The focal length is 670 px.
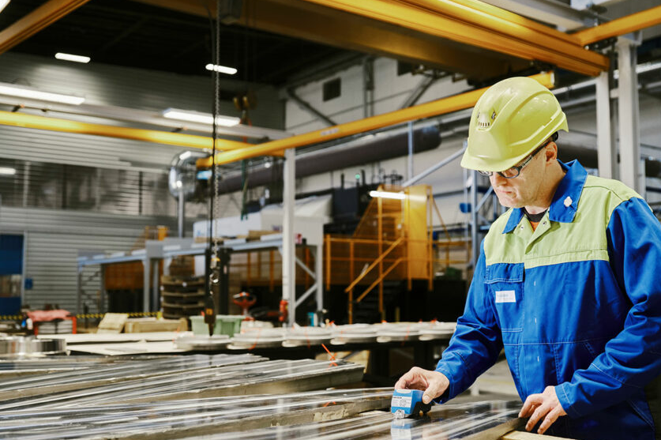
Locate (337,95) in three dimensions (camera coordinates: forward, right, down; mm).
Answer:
(23020, 248, -4262)

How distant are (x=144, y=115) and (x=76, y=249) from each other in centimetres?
1254

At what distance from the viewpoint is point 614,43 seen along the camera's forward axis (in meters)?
7.27

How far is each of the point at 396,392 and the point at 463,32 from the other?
5.65 meters

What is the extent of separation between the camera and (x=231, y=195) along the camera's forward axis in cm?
2421

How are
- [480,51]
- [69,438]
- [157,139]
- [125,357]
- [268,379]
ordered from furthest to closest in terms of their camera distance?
1. [157,139]
2. [480,51]
3. [125,357]
4. [268,379]
5. [69,438]

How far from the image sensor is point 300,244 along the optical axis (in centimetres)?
1317

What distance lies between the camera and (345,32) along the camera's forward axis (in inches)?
352

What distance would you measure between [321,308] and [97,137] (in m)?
12.7

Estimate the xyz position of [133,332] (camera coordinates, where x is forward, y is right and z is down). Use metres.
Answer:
(7.78, -2.25, 1.28)

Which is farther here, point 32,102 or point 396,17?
point 32,102

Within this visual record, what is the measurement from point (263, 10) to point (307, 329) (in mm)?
4487

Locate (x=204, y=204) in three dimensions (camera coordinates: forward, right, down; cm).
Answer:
(2363, -441, -55)

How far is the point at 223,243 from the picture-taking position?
13579 millimetres

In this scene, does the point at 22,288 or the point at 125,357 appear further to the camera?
the point at 22,288

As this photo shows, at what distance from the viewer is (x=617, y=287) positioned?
1738 millimetres

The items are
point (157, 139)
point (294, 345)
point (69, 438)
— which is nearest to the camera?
point (69, 438)

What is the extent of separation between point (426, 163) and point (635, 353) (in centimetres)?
1976

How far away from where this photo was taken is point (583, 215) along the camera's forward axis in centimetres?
179

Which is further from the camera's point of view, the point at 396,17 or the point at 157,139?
the point at 157,139

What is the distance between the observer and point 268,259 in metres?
16.7

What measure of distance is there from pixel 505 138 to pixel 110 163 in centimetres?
2261
